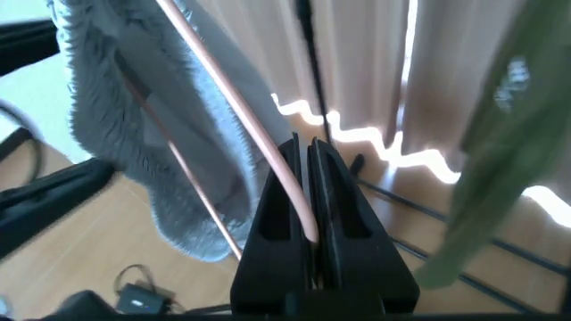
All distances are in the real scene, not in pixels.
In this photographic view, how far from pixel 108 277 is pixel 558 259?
1.629 metres

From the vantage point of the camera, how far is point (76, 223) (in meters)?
1.467

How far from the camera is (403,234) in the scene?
0.964 meters

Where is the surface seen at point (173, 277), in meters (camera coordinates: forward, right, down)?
(1.195, -0.441, 0.485)

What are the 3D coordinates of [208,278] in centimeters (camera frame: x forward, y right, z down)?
(115.2, -28.7, 47.1)

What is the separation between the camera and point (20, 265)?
1.434 metres

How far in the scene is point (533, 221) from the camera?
0.876 meters

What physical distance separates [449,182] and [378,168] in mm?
237

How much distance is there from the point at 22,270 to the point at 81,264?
13.68 inches

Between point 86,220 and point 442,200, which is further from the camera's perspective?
point 86,220

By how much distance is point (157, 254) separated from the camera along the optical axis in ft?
4.149

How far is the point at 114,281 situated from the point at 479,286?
4.517 ft

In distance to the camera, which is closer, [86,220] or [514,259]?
[514,259]

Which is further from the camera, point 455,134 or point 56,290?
point 56,290

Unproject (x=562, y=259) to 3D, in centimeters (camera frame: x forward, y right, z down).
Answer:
(82.0, 80.4, 28.4)

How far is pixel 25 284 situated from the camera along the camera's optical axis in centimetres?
137.6

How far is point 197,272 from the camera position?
1177 millimetres

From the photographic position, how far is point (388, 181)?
1053 millimetres

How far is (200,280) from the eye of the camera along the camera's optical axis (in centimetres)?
115.7

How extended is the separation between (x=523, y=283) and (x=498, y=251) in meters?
0.100

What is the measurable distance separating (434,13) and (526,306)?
0.828 metres
